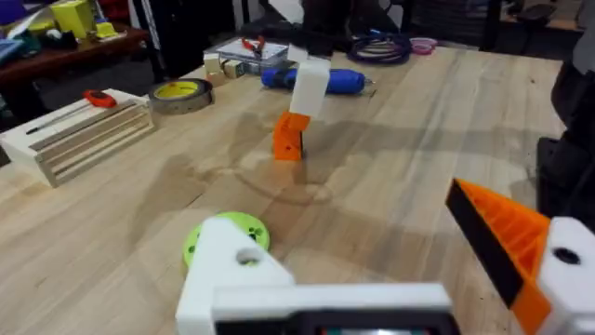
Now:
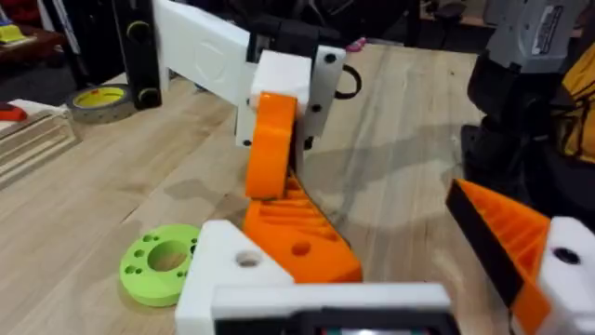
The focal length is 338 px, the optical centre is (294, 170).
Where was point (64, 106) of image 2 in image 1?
[146, 97]
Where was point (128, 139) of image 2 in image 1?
[198, 130]
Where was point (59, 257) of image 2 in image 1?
[134, 231]
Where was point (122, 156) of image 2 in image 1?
[192, 145]
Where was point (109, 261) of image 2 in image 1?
[175, 240]
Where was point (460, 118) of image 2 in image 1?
[538, 129]
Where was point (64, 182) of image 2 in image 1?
[142, 165]
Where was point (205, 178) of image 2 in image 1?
[265, 171]
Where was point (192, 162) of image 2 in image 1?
[254, 155]
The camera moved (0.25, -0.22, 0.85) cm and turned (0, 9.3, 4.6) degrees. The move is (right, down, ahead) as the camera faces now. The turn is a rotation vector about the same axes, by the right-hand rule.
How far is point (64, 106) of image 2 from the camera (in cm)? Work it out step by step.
In image 1: (146, 97)
Lens distortion: small
With the camera's turn undone = (146, 97) rotated by (0, -9.3, -4.6) degrees = (69, 106)
Parallax in x = 69 - 64 = 5 px, too small to triangulate
Depth ≈ 58.1 cm
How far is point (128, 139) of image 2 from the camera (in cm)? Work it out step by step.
In image 1: (198, 130)
Lens distortion: small
With the camera's turn undone = (198, 130) rotated by (0, -9.3, -4.6) degrees = (132, 138)
Parallax in x = 132 - 128 = 4 px, too small to triangulate
Depth ≈ 53.2 cm
